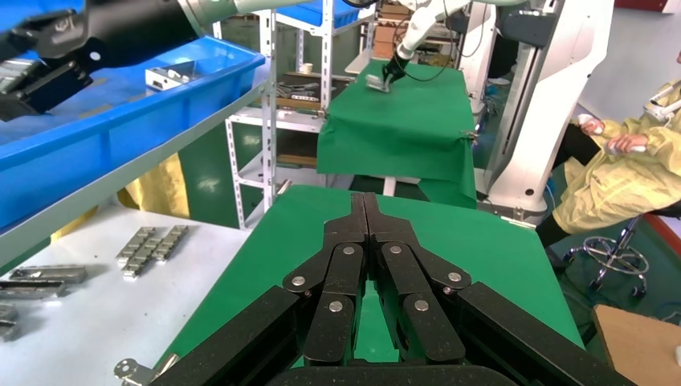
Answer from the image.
With pixel column 93, row 24 set to zero depth, pixel column 366, row 353 sits at 0.132 metres.
Pixel column 75, row 43 is at a depth of 0.305 metres.
The direct distance between pixel column 366, row 353 and pixel column 75, row 43 works out to 0.444 metres.
